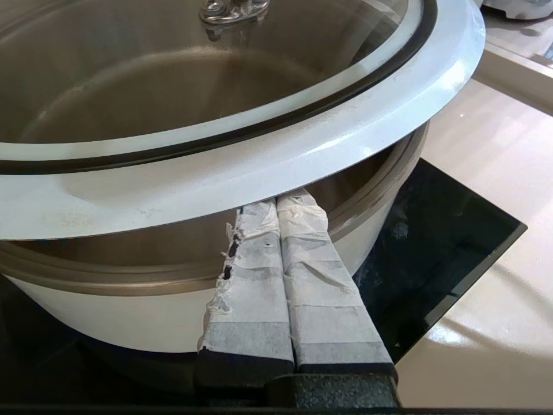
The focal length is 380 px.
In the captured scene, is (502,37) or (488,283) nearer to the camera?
(488,283)

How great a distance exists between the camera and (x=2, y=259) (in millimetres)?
161

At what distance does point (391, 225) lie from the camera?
319mm

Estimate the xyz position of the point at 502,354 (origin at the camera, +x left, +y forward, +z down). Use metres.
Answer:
(-0.148, 0.258, 0.097)

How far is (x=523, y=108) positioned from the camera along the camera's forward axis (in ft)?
1.381

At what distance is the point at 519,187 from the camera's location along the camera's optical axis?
35.0 centimetres

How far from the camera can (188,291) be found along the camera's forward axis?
160 millimetres

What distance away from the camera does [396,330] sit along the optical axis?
0.264 m

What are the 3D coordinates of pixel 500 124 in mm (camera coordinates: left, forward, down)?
(-228, 404, -85)

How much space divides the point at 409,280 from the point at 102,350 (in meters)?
0.224

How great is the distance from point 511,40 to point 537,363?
0.376 metres

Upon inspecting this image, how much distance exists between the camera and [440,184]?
351mm

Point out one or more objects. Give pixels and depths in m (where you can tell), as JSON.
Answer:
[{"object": "pot", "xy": [104, 313], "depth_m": 0.170}, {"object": "lid", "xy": [162, 190]}]

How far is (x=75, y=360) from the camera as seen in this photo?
237 mm

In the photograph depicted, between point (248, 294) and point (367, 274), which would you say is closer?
point (248, 294)

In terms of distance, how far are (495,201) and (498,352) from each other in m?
0.136

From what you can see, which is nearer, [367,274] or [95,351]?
[95,351]

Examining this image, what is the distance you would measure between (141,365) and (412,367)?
0.576ft
